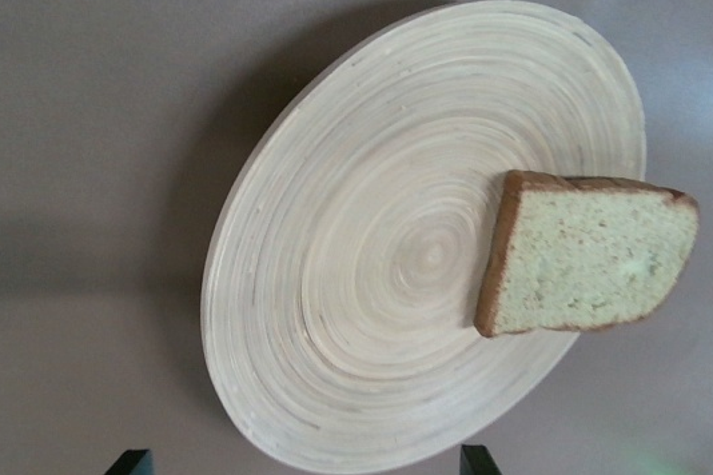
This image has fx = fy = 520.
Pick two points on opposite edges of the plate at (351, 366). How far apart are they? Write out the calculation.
Real span ~ 28.6 cm
Edge pixels: (317, 472), (511, 2)
Apparent span = sqrt((511 - 317)**2 + (472 - 2)**2) = 508 px
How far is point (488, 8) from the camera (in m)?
0.233
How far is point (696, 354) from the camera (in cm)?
62.0
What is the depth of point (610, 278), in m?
0.353
